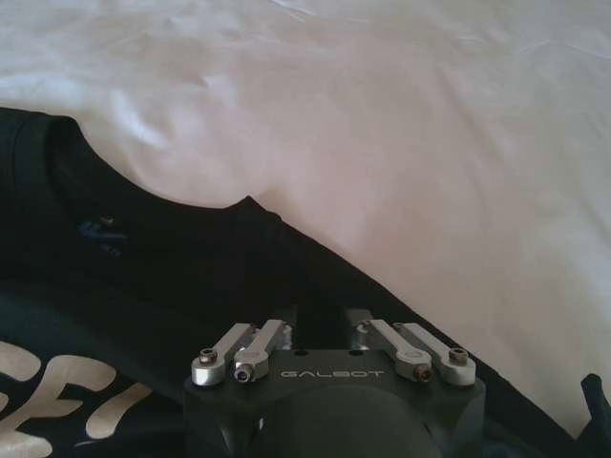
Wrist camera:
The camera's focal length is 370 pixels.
Q1. Estimate depth: the T-shirt at column 143, row 278. Report lengths in inches. Round it. Reply in plain English.
A1. Roughly 9 inches.

Q2. Determine whether pixel column 250, row 100 is positioned farther from the camera than pixel column 137, row 395.
A2. yes

Q3. Give me the range from the camera to pixel column 309, row 216. Report lengths in inches. Round it. Reply in plain English.
A3. It's about 11 inches away.

